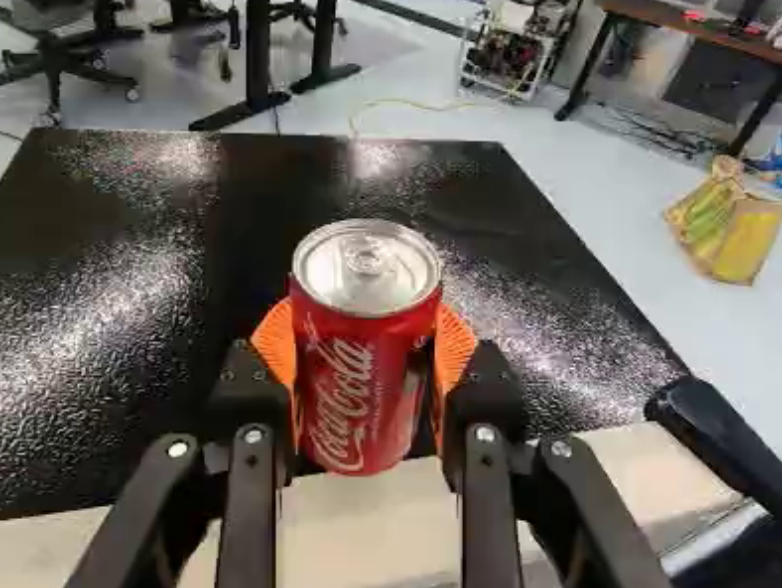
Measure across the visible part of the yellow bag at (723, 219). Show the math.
Physical size ≈ 37.0 cm
Opposite edges: (693, 193), (766, 255)
Size in pixels = √((766 − 693)² + (255 − 193)²) = 96 px
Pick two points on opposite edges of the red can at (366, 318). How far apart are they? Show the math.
Physical size ≈ 8.0 cm
Opposite edges: (366, 221), (366, 473)
Size in pixels = 473 − 221 = 252 px
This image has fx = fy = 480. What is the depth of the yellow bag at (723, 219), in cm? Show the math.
Depth = focal length × physical size ÷ size in pixels = 480 × 37.0 ÷ 96 = 185.0 cm
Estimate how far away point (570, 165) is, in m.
2.349
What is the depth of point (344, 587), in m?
0.196
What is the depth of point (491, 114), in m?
2.630
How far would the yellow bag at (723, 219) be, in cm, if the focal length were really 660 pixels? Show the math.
Depth = focal length × physical size ÷ size in pixels = 660 × 37.0 ÷ 96 = 254.4 cm
